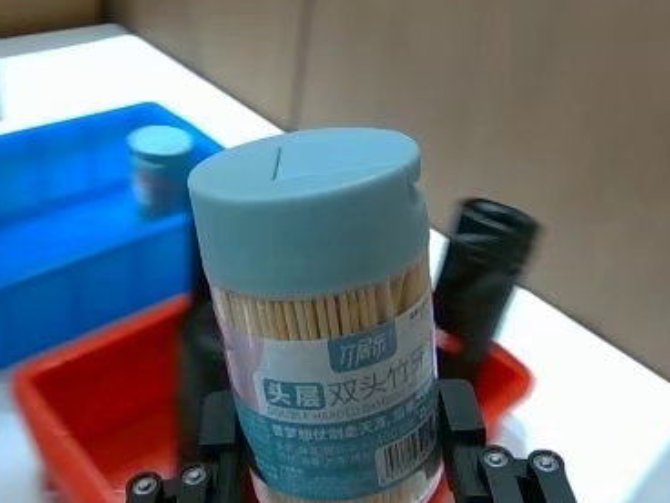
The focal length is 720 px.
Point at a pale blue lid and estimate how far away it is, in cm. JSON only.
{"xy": [304, 214], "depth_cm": 12.1}
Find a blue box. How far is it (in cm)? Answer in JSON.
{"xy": [30, 250], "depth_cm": 55.9}
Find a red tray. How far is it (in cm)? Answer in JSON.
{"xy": [95, 398], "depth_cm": 40.3}
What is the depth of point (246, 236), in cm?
12.4
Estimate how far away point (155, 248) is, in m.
0.497
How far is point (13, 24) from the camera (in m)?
0.912
